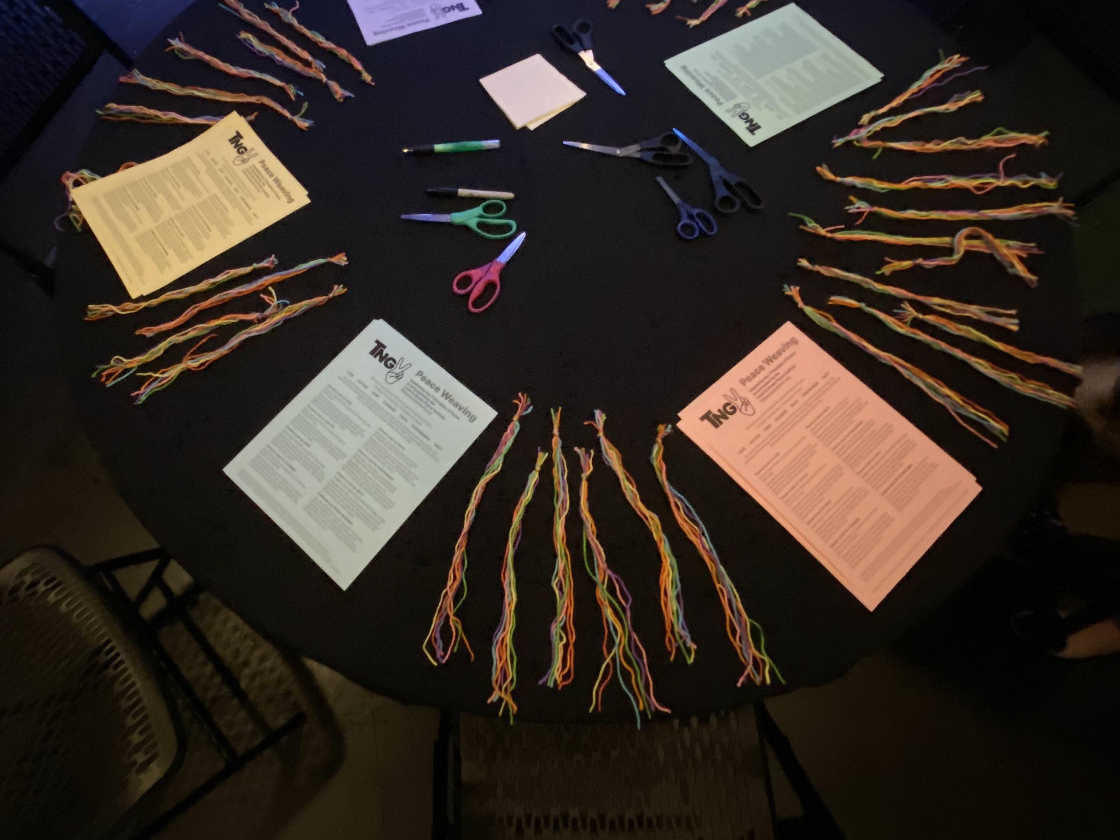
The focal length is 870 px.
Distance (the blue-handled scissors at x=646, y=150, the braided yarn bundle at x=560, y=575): 59 cm
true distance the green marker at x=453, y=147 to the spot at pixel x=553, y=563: 58 cm
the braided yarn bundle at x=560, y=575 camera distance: 96 cm
